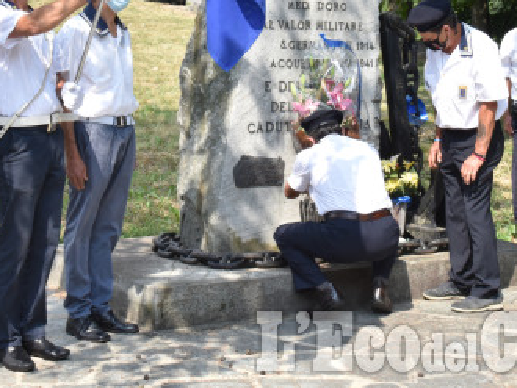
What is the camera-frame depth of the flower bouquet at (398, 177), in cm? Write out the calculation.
Opposite edges: (398, 155), (406, 196)
Physical size across the view ≈ 31.0 cm
Apparent size = √((406 − 398)² + (196 − 155)²) = 42 px
Focal length ≈ 1040 px
Distance = focal length × physical size / apparent size = 1040 × 31.0 / 42 = 767.6 cm
